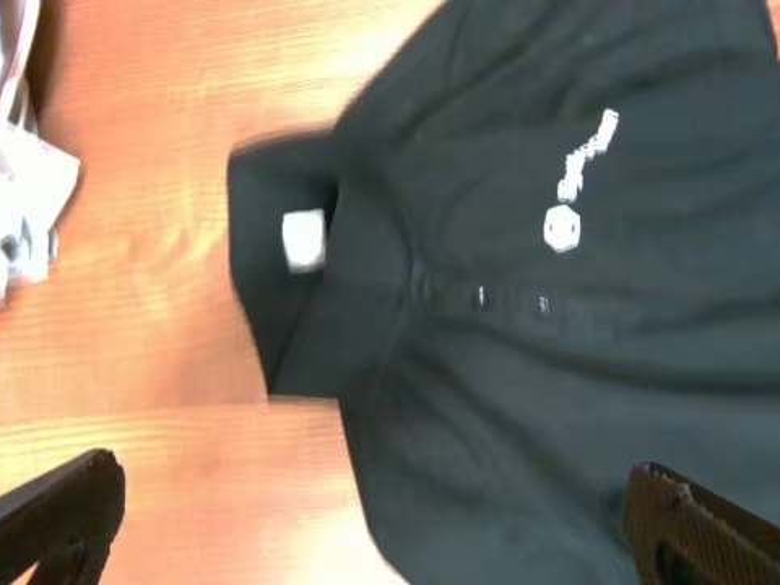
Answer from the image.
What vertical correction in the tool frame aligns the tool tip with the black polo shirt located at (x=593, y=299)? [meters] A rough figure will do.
0.09 m down.
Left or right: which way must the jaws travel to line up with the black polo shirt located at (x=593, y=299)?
Right.
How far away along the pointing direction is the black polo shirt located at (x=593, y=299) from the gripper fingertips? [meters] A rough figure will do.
0.25 m.
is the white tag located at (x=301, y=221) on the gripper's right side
Nope.
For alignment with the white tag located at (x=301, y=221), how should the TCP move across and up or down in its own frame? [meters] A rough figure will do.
0.05 m left / 0.04 m down.
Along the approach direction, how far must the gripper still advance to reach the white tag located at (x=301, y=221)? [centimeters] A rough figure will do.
27 cm.
